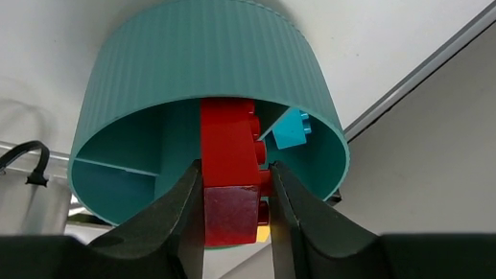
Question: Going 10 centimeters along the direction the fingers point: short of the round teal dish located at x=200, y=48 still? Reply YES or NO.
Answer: NO

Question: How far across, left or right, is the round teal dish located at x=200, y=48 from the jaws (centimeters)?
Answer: left by 1.7 centimeters

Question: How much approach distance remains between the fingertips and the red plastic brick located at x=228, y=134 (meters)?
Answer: 0.007 meters

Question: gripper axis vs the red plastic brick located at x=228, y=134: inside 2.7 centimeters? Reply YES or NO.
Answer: YES

